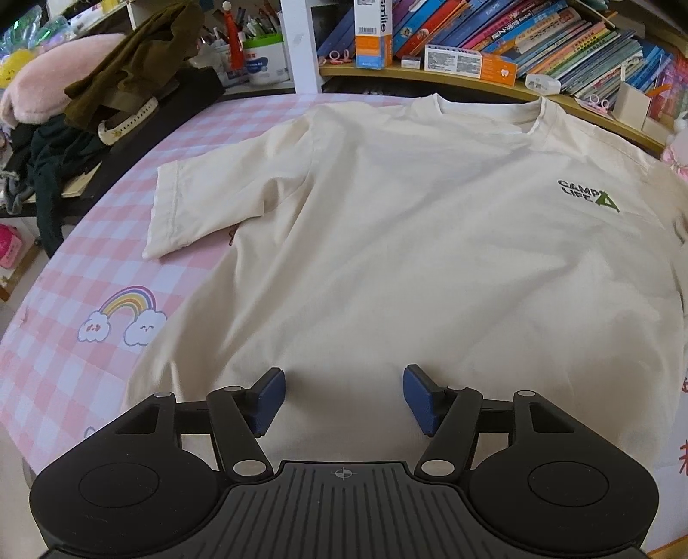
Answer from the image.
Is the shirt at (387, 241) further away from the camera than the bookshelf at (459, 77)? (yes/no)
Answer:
No.
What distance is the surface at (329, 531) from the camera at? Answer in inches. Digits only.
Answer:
1.7
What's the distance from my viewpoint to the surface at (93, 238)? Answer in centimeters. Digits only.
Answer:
27.3
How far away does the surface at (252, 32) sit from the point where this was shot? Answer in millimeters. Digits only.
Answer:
480
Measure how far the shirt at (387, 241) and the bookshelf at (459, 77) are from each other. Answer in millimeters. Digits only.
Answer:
357
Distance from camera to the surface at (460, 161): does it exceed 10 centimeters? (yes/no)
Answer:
Yes.
